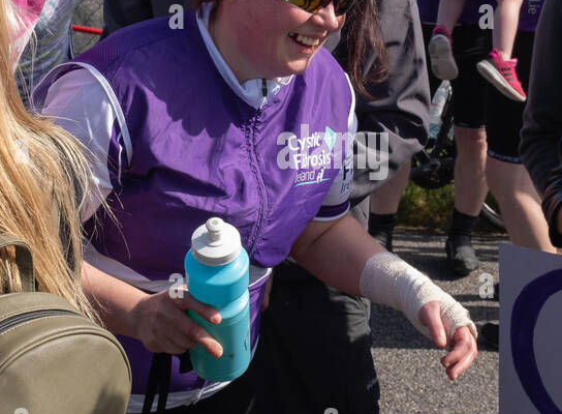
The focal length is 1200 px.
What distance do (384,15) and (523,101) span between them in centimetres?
171

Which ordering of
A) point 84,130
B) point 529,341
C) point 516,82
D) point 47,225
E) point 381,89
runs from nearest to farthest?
1. point 47,225
2. point 84,130
3. point 529,341
4. point 381,89
5. point 516,82

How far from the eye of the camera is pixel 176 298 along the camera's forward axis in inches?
90.5

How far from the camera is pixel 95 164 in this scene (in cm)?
244

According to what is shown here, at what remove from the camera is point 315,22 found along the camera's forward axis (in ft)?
8.58

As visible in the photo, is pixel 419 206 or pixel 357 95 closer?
pixel 357 95

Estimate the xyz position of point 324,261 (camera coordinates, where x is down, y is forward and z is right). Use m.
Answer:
(0.13, 2.91, 0.11)

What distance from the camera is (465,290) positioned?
5.66m

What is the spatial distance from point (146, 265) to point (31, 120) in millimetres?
616

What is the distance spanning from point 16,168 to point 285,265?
1.29 metres

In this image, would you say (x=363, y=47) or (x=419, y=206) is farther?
(x=419, y=206)

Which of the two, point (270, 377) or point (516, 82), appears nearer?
point (270, 377)

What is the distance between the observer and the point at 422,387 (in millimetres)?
4761

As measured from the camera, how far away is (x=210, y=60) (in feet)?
8.67

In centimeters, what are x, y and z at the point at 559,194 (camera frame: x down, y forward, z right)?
(-3, 309, 72)

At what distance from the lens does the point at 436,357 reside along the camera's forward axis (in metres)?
5.03

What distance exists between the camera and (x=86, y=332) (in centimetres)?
176

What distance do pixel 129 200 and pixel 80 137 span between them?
179mm

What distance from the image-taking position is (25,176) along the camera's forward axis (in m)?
1.90

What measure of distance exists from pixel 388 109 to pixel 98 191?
137 cm

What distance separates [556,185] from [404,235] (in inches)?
131

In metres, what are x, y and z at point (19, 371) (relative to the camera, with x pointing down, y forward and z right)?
(0.23, 1.68, -0.36)

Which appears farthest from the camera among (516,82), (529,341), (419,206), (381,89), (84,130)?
(419,206)
